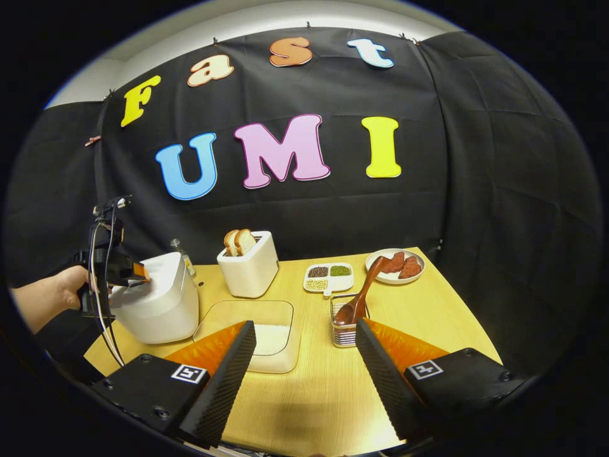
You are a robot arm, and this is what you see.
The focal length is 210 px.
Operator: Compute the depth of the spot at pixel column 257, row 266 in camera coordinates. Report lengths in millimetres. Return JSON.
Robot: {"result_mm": 572}
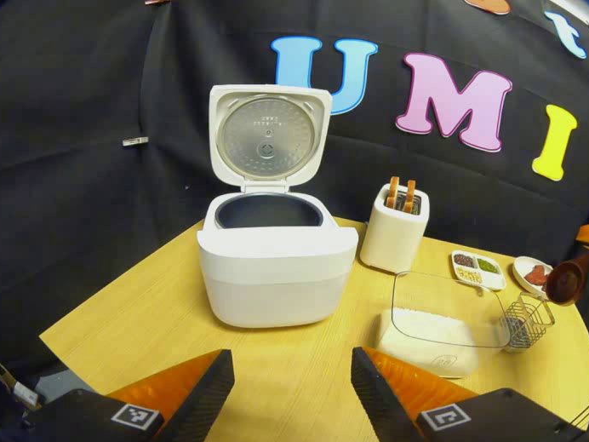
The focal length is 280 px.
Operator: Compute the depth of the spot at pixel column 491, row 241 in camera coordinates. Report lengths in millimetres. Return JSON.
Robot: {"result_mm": 752}
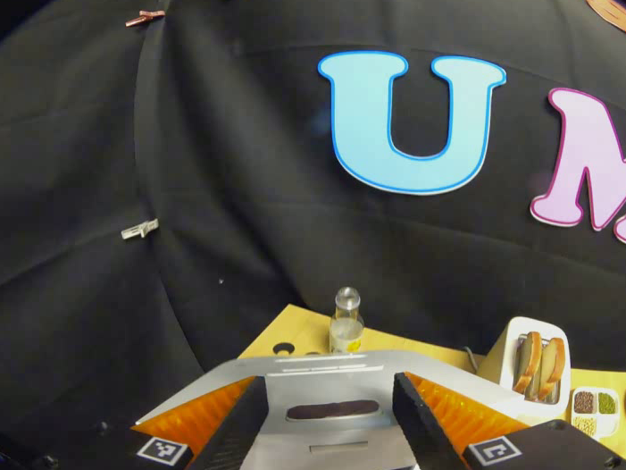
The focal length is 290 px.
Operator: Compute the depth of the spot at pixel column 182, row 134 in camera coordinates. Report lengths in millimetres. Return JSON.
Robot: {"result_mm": 596}
